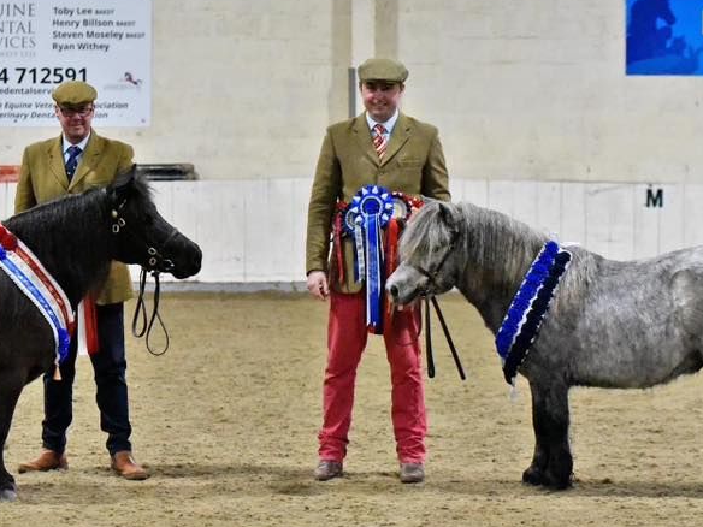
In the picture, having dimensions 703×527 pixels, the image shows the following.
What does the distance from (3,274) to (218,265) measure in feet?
32.5

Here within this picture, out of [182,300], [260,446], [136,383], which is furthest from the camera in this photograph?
[182,300]

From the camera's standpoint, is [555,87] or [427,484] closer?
[427,484]

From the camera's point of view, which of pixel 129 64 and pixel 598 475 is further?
pixel 129 64

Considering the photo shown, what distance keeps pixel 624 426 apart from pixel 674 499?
2125 mm

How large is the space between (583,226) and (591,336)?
390 inches

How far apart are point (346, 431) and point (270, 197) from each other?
950cm

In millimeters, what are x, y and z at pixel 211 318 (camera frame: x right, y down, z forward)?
(-1259, 492, 13288)

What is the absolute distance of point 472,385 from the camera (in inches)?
379

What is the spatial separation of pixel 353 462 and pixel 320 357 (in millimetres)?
4062

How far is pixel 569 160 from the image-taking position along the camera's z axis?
16774 millimetres

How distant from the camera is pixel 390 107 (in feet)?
20.6

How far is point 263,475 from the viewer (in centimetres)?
641

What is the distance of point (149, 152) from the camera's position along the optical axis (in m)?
16.8

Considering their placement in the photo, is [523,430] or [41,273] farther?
[523,430]

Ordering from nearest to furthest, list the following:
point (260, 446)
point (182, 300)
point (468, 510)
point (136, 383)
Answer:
point (468, 510), point (260, 446), point (136, 383), point (182, 300)

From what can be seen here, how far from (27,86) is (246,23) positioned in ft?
8.44

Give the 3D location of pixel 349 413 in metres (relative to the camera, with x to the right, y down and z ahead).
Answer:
(-0.01, 0.64, 6.31)

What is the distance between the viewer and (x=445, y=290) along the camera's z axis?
20.1ft

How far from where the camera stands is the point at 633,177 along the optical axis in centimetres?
1679

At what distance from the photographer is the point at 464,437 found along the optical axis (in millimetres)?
7618

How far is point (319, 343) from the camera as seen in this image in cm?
1174

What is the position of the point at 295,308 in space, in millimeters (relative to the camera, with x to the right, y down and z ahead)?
(-538, 434, 14275)
